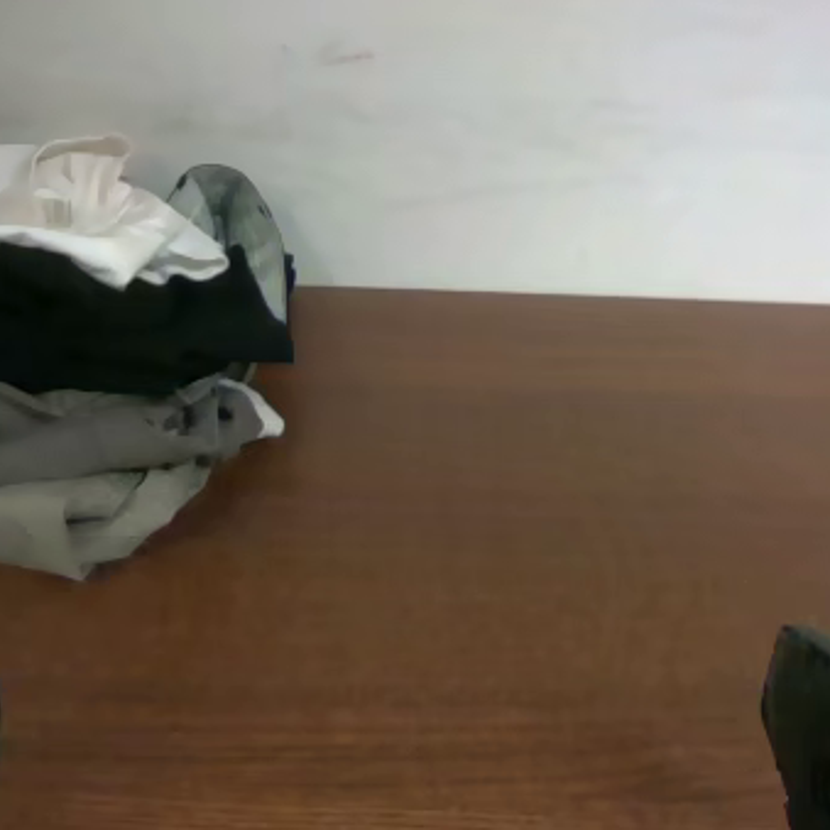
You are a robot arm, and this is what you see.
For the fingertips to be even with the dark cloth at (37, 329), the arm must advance 26 cm.
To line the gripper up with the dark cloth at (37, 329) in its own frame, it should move 16 cm left and 6 cm down.
